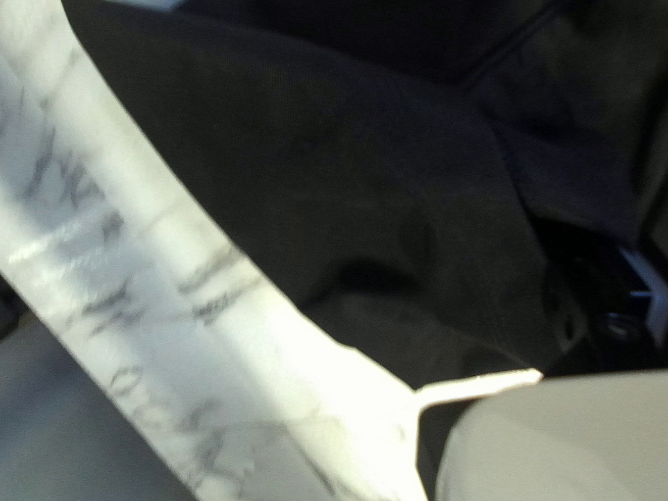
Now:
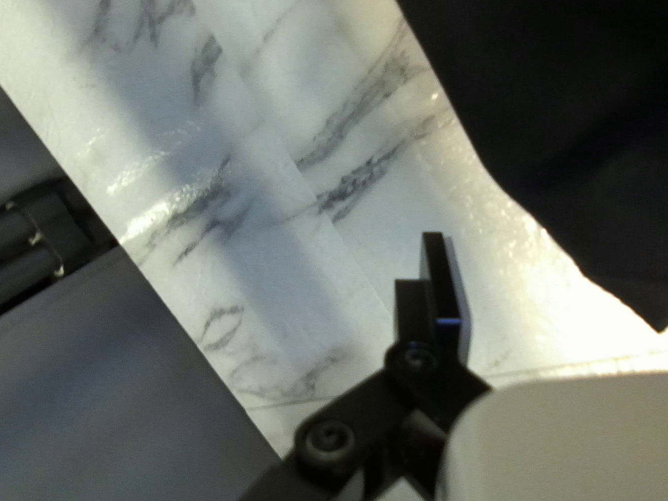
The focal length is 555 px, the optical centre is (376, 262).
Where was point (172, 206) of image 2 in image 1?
[87, 300]
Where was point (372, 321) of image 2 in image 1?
[233, 384]
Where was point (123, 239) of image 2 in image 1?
[46, 317]
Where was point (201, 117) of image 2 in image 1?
[110, 253]
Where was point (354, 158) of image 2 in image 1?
[215, 292]
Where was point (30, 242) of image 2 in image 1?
out of view
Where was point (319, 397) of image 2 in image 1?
[201, 429]
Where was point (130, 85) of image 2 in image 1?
[55, 225]
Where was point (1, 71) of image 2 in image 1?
out of view
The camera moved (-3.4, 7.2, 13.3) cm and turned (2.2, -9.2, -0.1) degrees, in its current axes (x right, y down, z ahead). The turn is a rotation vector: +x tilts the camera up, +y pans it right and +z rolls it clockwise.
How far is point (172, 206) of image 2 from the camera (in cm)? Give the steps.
In image 1: (87, 300)
Lens distortion: small
Without the rotation = (87, 300) rotated by (-2.2, 9.2, 0.1) degrees = (192, 318)
Parallax in y = 318 − 206 = 112 px
Pixels from centre = 318 − 262 = 56 px
Depth = (focal length × move down − pixels from centre × move ahead) ÷ parallax = (555 × 7.2 − 56 × 13.3) ÷ 112 = (3996 − 744.8) ÷ 112 = 3251.2 ÷ 112 = 29.0 cm
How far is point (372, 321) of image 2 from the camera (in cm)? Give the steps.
In image 1: (233, 384)
Lens distortion: small
Without the rotation = (233, 384) rotated by (-2.2, 9.2, 0.1) degrees = (324, 403)
Parallax in y = 403 − 321 = 82 px
Pixels from centre = 403 − 262 = 141 px
Depth = (focal length × move down − pixels from centre × move ahead) ÷ parallax = (555 × 7.2 − 141 × 13.3) ÷ 82 = (3996 − 1875.3) ÷ 82 = 2120.7 ÷ 82 = 25.9 cm
